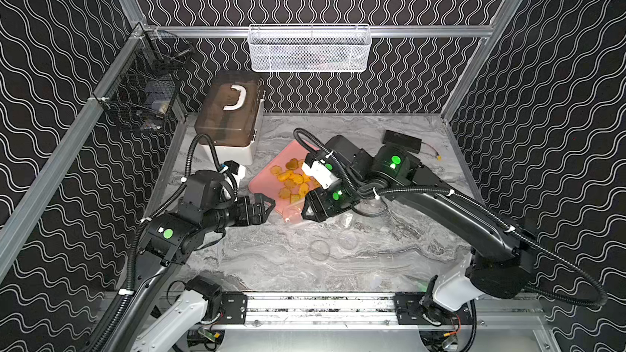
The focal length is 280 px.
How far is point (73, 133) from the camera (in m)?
0.642
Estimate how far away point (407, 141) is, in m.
1.123
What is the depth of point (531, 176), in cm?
79.9
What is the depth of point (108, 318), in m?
0.407
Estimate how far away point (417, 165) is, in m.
0.458
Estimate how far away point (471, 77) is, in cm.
107.1
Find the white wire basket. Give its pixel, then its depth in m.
(298, 45), 0.608 m
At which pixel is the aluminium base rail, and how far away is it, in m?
(233, 308), 0.757 m
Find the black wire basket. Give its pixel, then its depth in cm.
(140, 88), 95.6 cm
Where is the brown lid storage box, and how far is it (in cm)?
(229, 114), 108.7 cm
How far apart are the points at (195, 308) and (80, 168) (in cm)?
44.5
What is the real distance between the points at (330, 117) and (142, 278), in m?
0.945
